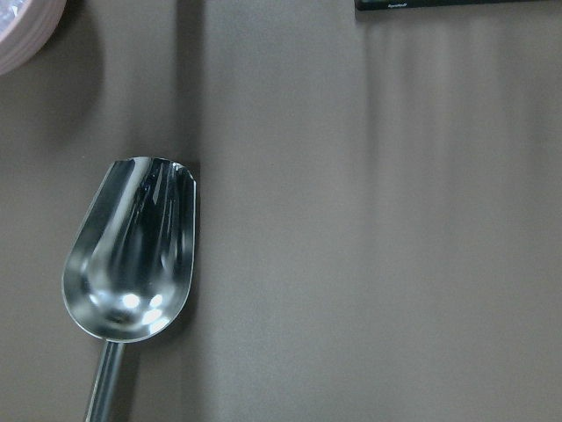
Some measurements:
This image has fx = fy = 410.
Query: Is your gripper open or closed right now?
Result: I can't tell, because no gripper fingers are clearly visible in my view.
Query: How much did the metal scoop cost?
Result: I can't tell its price.
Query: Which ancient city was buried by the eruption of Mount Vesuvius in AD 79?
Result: Pompeii
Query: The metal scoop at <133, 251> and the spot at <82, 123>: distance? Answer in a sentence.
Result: In the real scene, the metal scoop at <133, 251> and the spot at <82, 123> are separated by 0.118 meters, point to point.
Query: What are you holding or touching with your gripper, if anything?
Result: I can't see my gripper in this view, so I can't tell whether it's holding or touching anything.
